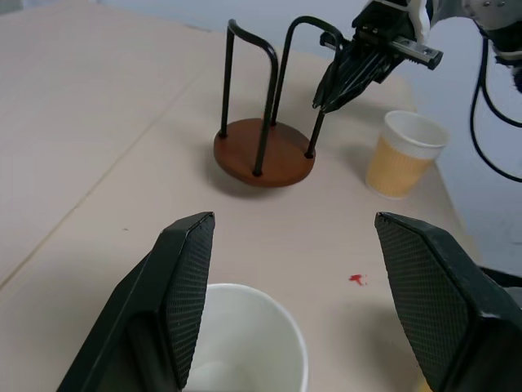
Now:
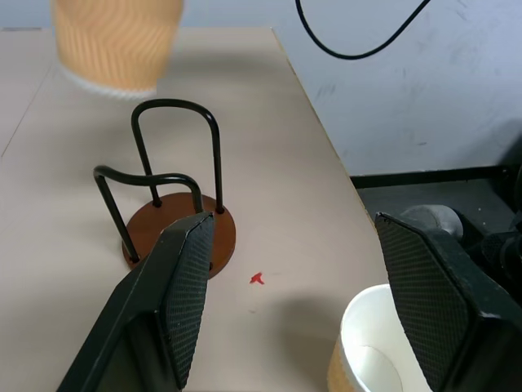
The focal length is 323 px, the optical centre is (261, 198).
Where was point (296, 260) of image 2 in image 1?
hidden
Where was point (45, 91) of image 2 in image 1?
[204, 74]
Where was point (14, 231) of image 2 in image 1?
[160, 165]
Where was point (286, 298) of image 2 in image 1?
[382, 306]
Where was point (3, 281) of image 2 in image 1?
[143, 199]
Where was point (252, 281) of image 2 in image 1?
[351, 279]
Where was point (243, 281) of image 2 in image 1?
[343, 275]
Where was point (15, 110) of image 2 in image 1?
[180, 81]
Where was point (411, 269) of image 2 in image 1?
on the gripper
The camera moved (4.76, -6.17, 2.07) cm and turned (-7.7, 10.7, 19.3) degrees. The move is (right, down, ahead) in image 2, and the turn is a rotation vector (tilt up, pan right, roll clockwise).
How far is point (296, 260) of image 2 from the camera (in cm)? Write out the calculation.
In image 1: hidden, so can't triangulate
Depth by eye ≈ 29.9 cm
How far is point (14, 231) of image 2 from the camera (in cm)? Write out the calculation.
In image 1: (160, 165)
Lens distortion: too large to triangulate
Depth by eye ≈ 29.9 cm
